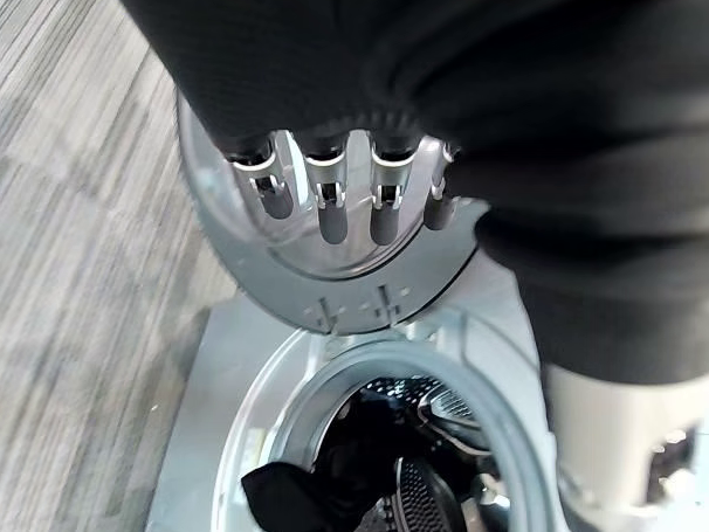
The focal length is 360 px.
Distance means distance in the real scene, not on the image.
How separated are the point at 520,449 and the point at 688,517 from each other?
0.372 ft

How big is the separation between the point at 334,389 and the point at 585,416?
43.4cm

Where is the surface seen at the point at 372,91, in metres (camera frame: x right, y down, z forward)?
(0.003, -0.030, 0.065)

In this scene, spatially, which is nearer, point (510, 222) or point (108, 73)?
point (510, 222)

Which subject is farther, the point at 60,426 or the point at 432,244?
the point at 60,426

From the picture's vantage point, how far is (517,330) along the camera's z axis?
13.46 inches

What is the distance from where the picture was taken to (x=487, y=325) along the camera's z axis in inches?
14.25

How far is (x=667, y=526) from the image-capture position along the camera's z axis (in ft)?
0.758

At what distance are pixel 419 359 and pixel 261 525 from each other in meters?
0.269

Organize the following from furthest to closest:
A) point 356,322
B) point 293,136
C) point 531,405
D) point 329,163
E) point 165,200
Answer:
point 165,200 → point 356,322 → point 531,405 → point 329,163 → point 293,136

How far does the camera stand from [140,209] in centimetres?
62.5

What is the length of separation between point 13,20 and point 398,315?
66.4 cm

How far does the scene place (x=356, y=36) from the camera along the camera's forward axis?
0.054m

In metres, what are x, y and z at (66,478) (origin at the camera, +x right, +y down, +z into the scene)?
(-0.386, 0.286, 0.483)

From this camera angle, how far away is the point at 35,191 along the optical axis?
51.9cm

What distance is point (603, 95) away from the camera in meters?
0.043

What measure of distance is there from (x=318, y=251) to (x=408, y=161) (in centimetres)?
29.0

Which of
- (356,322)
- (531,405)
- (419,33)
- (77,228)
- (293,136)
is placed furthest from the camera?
(77,228)

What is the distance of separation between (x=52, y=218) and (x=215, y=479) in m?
0.426

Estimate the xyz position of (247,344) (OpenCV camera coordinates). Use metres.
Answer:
(-0.163, 0.120, 0.556)

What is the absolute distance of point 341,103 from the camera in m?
0.070

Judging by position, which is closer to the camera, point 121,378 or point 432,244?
point 432,244

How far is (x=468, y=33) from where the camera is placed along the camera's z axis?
4.6 centimetres
